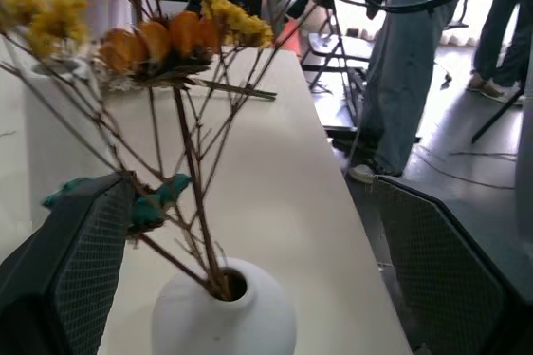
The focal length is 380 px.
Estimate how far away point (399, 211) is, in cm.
9.1
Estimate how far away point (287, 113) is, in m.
0.554
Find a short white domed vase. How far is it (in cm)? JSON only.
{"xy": [211, 343], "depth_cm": 16.4}
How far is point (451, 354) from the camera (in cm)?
6.9
